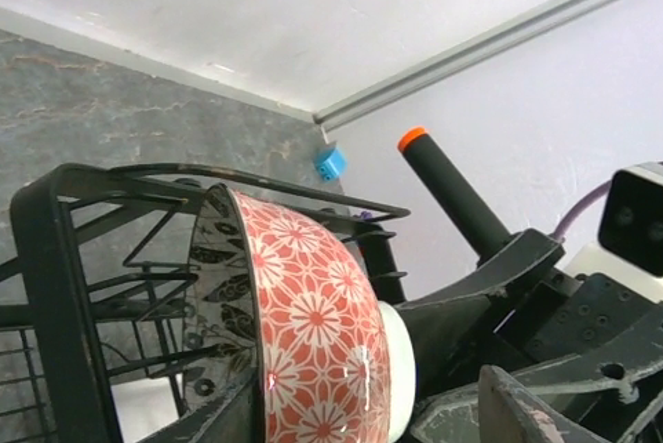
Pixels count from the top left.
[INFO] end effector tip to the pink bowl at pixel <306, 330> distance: 0.022 m
